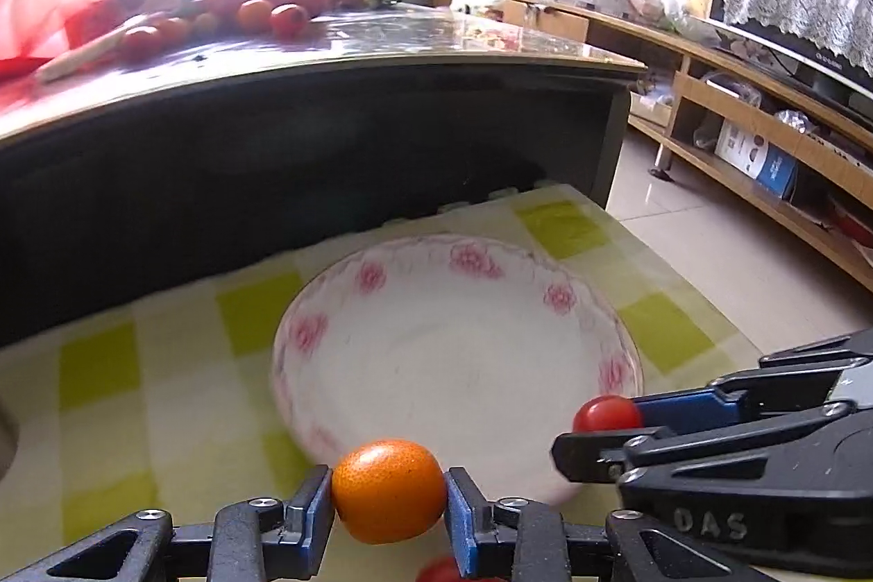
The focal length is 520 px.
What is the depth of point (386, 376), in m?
0.265
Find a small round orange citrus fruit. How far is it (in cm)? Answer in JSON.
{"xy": [388, 491], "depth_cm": 12.9}
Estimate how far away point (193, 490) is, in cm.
22.4
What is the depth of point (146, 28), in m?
0.294
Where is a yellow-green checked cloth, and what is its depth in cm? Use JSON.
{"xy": [101, 376], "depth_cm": 26.8}
